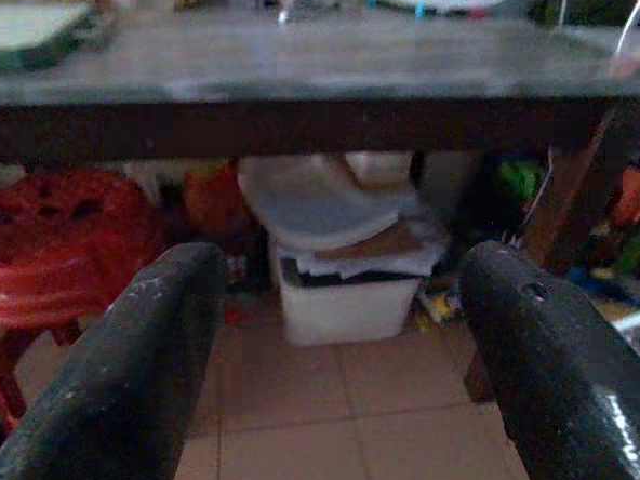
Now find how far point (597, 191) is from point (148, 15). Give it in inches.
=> about 26.4 inches
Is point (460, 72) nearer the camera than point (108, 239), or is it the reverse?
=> point (460, 72)
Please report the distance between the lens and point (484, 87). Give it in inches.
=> about 18.0 inches
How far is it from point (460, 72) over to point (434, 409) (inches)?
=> about 27.2 inches
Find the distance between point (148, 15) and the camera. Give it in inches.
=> about 24.5 inches
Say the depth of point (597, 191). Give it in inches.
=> about 23.2 inches
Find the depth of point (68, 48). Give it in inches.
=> about 18.1 inches
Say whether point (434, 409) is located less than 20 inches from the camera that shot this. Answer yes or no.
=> no
